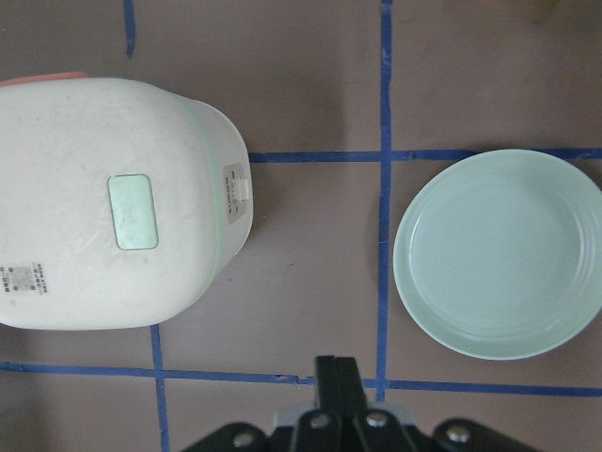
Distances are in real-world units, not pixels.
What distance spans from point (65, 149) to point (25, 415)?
42.9cm

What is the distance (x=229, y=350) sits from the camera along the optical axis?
0.473 meters

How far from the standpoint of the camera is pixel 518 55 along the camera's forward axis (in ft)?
1.265

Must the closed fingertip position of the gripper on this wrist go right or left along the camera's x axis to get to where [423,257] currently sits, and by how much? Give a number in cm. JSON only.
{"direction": "right", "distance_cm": 10.2}

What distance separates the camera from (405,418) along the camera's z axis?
0.123 metres

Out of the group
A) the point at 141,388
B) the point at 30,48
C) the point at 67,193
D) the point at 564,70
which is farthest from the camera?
the point at 141,388

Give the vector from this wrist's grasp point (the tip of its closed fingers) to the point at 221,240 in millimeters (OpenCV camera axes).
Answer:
(-68, -48, 135)

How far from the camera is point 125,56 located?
42.2cm

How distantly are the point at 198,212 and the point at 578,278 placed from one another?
35.9 centimetres

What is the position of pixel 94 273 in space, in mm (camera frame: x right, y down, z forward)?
(-130, 31, 266)

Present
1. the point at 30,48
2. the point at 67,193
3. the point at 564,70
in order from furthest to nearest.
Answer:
the point at 30,48, the point at 564,70, the point at 67,193

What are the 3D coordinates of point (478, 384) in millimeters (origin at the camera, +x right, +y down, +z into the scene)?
(178, 168, 451)

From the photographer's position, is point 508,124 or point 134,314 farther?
point 508,124

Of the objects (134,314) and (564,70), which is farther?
(564,70)

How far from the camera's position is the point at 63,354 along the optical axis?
0.495 m

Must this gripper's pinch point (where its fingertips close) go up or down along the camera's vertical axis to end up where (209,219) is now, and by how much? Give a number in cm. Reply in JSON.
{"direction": "up", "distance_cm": 6.2}

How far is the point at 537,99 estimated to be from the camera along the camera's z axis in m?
0.391

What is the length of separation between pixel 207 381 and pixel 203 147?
0.310 metres

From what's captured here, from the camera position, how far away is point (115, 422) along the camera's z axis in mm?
507

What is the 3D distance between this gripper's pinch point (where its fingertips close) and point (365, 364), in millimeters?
317

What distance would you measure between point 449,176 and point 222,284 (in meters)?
0.251

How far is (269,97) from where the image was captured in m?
0.415

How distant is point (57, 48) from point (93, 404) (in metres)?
0.392

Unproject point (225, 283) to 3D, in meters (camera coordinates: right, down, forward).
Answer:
(-0.086, 0.064, 0.458)

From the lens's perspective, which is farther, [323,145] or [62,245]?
[323,145]

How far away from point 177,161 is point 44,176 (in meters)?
0.079

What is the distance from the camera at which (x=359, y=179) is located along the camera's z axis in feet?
1.384
